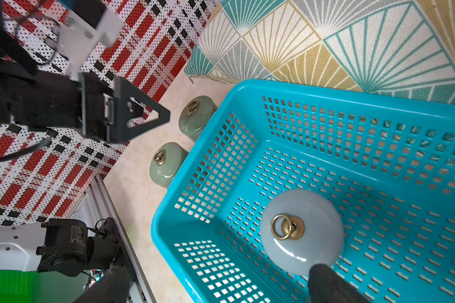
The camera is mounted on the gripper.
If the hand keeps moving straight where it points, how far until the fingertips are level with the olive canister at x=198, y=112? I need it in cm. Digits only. 30.0
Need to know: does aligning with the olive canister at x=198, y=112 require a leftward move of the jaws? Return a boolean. true
